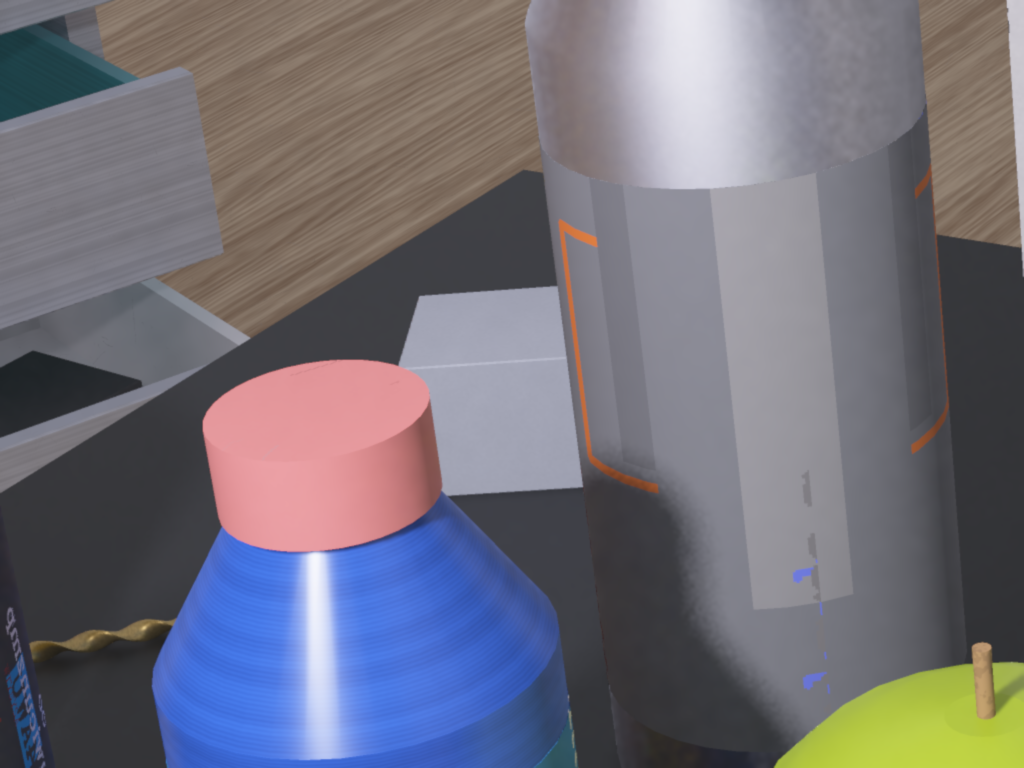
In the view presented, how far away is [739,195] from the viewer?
1.632 ft

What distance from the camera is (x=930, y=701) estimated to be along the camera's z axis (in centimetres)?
44.1

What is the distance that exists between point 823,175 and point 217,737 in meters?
0.134

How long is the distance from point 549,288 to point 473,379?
0.121ft

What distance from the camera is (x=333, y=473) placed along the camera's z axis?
420mm

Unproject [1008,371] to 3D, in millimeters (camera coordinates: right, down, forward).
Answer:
(104, -3, 691)

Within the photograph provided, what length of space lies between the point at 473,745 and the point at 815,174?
4.58 inches

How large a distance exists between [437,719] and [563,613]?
196 mm

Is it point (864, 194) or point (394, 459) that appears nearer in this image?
point (394, 459)

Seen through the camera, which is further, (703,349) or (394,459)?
(703,349)

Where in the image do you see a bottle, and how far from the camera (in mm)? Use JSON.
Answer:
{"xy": [353, 597], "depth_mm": 426}

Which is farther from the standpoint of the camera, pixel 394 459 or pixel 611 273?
pixel 611 273

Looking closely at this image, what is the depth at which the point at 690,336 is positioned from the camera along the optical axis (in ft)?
1.670

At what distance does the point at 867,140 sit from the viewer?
1.644 feet

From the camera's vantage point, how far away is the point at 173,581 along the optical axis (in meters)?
0.651

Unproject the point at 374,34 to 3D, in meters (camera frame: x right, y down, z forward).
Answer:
(-0.122, -0.310, 2.935)

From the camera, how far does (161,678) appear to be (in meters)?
0.443

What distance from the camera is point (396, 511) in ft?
1.399
